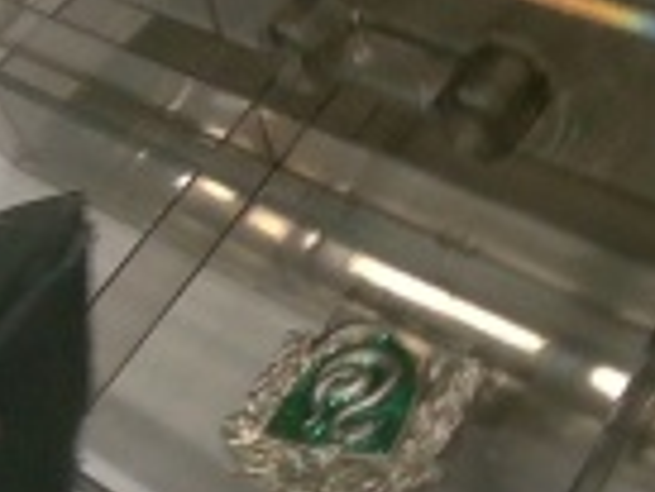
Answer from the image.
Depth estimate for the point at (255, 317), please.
20.8 cm

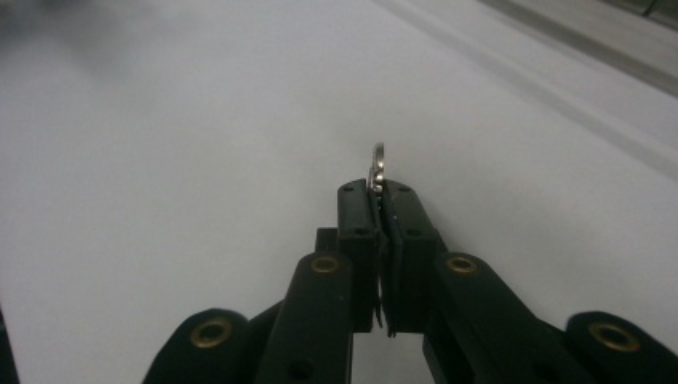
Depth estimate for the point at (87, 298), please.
14.8 cm

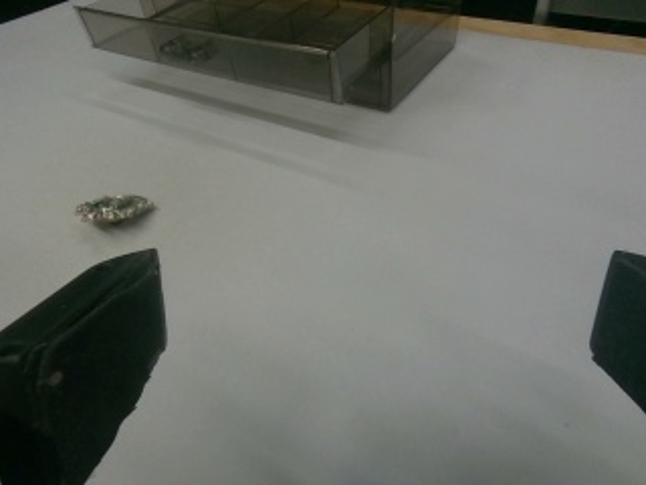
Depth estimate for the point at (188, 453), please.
15.1 cm

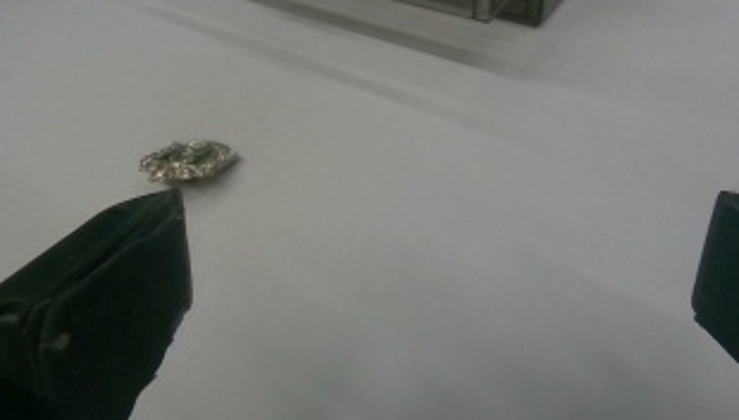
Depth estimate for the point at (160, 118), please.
25.0 cm

